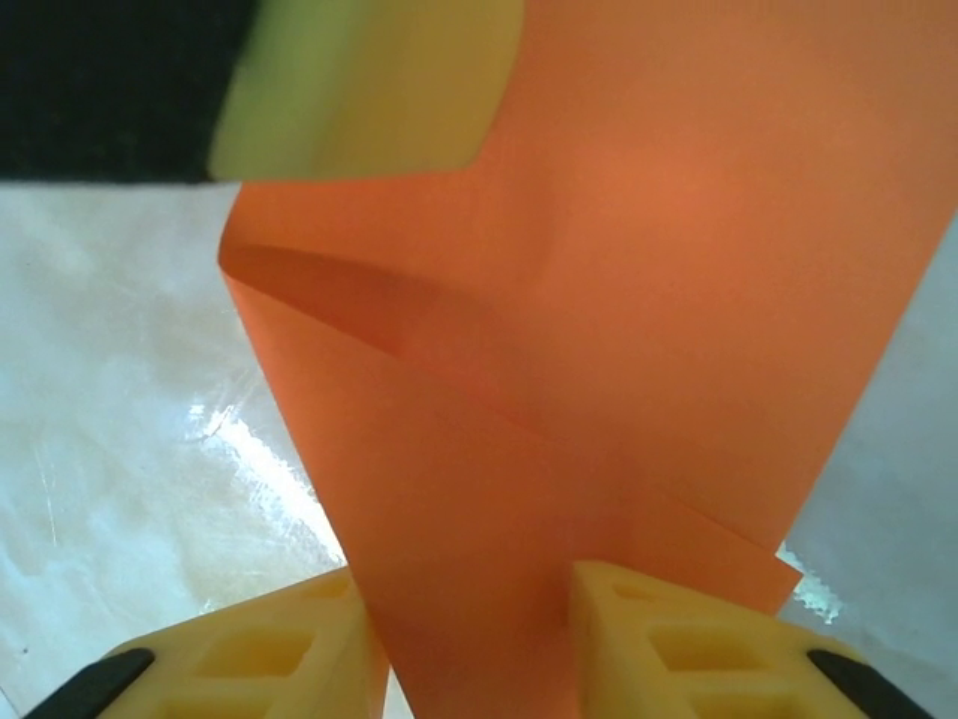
Q1. Please tell me how far I should go up or down in the gripper's own frame to center on the orange sheet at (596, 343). Reply in plain English.
A1. Roughly 1.3 inches up.

Q2. Left of the end effector or right of it, where's the orange sheet? Reply in plain English.
A2. My answer: right.

Q3. What distance along the pointing axis separates the jaws from the orange sheet? Reply in plain English.
A3. Close to 0.7 inches.

